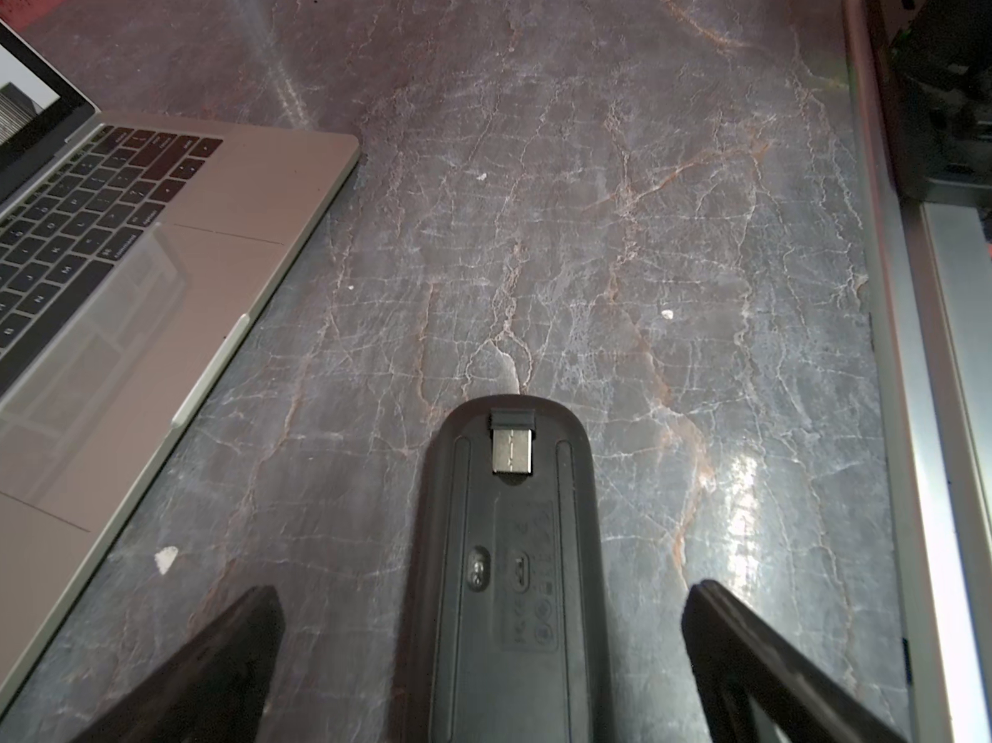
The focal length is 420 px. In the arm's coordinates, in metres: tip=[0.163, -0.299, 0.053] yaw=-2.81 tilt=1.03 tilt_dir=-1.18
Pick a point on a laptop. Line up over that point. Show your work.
Laptop: at (93, 241)
Spot straight below the gripper: (491, 609)
Offset right in the picture ≈ -0.221 m
Offset up in the picture ≈ 0.170 m
Picture right, in the arm's axes = (cos(yaw), sin(yaw)) = (cos(-2.81), sin(-2.81)) = (-0.946, -0.326)
Picture up, in the arm's axes = (-sin(yaw), cos(yaw)) = (0.326, -0.946)
Move = offset right × picture right + offset up × picture up = -0.221 × (-0.946, -0.326) + 0.170 × (0.326, -0.946) = (0.264, -0.089) m
New position = tip + move = (0.163, -0.299) + (0.264, -0.089) = (0.427, -0.388) m
Length of the move = √(0.264² + (-0.089)²) = 0.279 m
Lined up already (within 0.02 m)? 0.279 ≥ 0.02, so no
